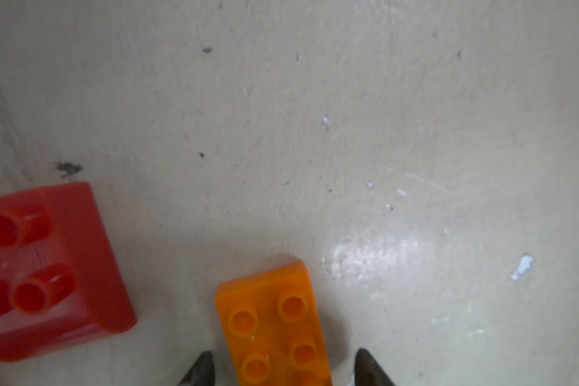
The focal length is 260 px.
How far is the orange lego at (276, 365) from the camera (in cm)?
8.6
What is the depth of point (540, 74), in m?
0.093
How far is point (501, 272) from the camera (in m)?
0.105
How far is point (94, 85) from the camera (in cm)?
7.8
